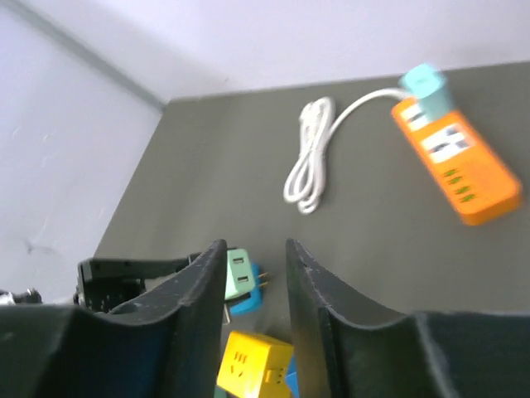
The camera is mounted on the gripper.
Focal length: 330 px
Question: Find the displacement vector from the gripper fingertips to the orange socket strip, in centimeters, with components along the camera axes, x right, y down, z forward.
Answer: (19.5, -3.7, 14.0)

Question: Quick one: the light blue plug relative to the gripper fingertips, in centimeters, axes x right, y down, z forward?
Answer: (16.0, -13.7, 16.7)

